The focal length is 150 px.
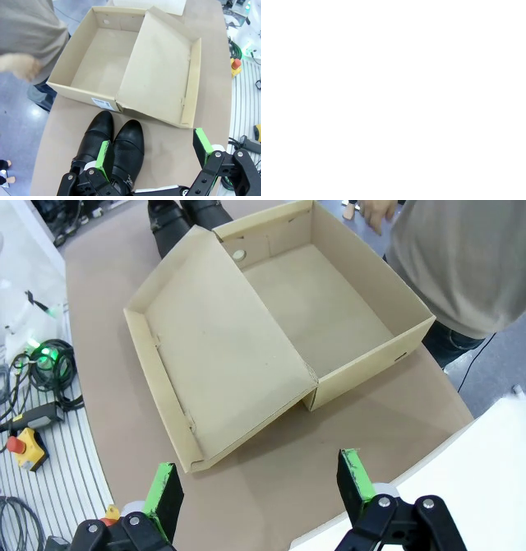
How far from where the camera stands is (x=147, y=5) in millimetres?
561

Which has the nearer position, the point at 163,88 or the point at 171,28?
the point at 163,88

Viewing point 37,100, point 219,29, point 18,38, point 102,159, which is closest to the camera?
point 102,159

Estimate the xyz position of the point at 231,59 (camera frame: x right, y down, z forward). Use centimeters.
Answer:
(44.7, -18.4, 54.1)

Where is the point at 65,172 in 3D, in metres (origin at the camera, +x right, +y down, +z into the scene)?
(-0.210, 0.227, 0.396)

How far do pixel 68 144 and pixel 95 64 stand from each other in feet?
0.95

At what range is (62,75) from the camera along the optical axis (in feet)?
1.40

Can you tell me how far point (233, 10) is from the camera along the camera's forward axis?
5.388ft

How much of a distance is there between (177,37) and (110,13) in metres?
0.26

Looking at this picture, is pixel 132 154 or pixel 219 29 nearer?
pixel 132 154

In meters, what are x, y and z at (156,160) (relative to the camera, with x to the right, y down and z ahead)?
(0.070, 0.169, 0.394)

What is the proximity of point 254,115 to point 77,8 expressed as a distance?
262.9cm

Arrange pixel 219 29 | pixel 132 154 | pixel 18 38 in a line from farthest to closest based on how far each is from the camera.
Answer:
pixel 219 29, pixel 18 38, pixel 132 154

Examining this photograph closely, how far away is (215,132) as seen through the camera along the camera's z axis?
40.5 cm

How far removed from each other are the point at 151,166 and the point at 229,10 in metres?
2.51

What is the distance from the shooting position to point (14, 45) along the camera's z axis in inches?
15.67

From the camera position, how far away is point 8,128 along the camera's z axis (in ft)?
4.86

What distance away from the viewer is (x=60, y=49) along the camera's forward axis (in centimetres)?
61.6

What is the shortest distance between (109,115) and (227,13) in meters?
2.36

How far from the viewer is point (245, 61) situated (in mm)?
621

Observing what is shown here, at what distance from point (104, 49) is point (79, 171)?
0.42 metres

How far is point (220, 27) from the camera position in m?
0.54

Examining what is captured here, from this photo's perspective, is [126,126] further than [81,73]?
No
